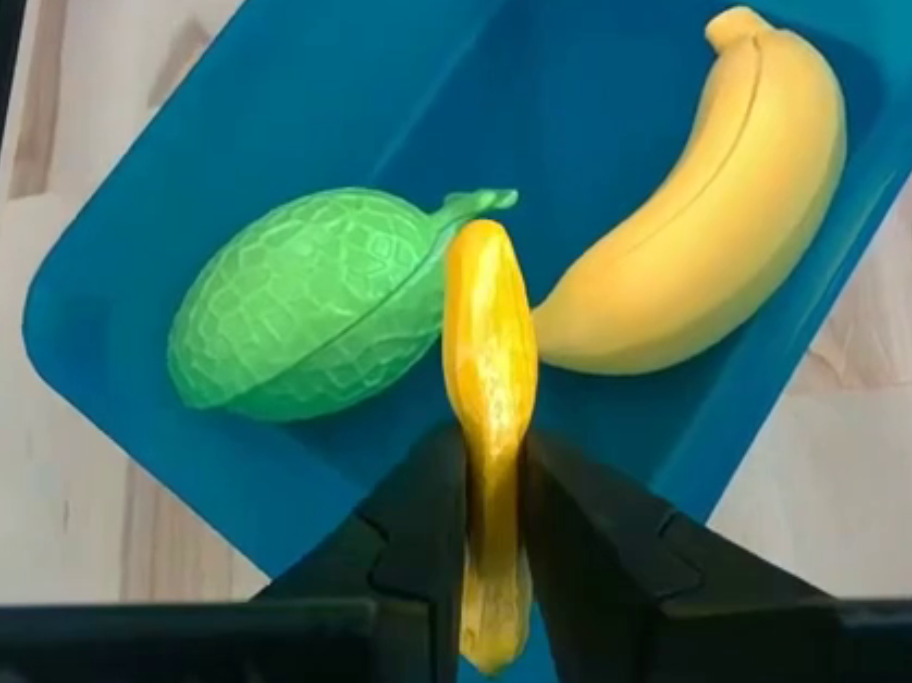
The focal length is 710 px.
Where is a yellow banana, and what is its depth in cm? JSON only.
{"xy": [688, 266], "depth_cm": 14.5}
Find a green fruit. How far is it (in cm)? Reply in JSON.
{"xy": [305, 323], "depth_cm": 14.2}
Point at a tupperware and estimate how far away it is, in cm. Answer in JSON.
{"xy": [423, 70], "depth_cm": 19.4}
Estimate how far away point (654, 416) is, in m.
0.163
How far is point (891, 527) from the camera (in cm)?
14.7
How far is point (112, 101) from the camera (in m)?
0.237
